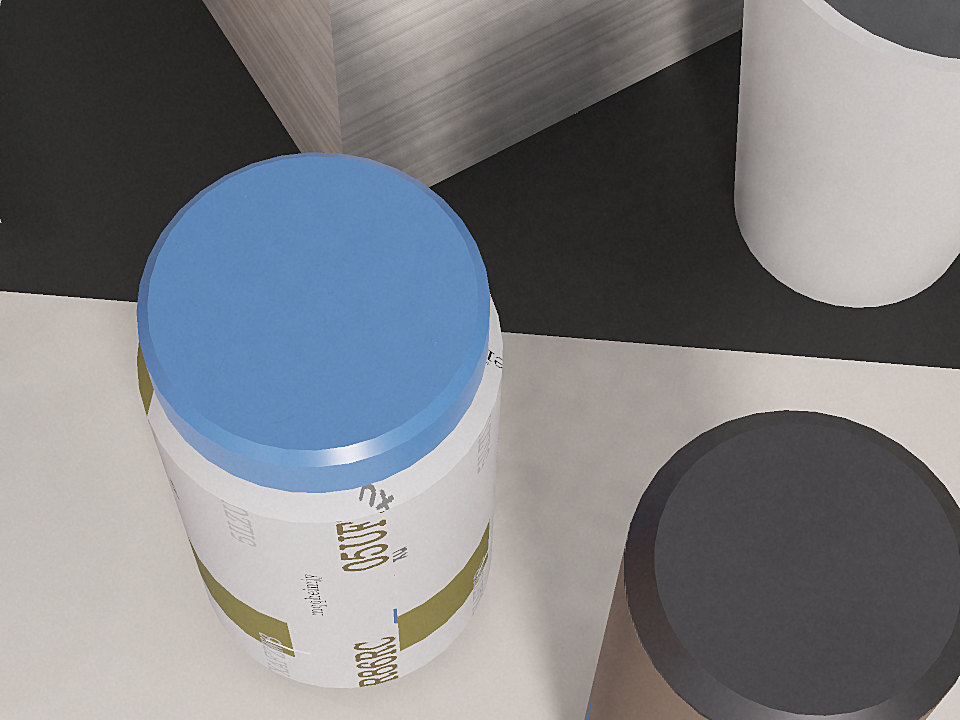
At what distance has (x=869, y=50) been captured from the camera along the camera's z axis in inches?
13.87

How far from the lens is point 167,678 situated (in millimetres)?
417

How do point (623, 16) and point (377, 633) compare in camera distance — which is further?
point (623, 16)

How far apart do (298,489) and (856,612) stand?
0.091 meters

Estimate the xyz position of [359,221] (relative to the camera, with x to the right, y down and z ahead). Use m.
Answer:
(-0.020, -0.023, 0.325)

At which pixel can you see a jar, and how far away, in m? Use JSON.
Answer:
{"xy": [327, 411], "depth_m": 0.310}

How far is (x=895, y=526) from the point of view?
11.47 inches

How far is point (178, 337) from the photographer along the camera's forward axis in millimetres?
316

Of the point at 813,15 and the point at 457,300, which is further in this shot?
the point at 813,15

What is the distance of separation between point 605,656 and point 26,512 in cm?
16.2

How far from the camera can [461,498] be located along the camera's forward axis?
34.5cm

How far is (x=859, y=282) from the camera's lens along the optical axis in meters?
0.443

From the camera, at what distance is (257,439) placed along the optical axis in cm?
30.8

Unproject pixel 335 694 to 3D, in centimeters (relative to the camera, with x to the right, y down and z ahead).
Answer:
(-3.0, 7.0, 41.6)

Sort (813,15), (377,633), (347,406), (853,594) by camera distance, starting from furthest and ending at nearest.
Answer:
(377,633) > (813,15) > (347,406) > (853,594)

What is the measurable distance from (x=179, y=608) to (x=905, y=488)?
185 millimetres

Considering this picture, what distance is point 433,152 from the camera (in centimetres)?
45.6

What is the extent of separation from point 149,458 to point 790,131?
157 mm
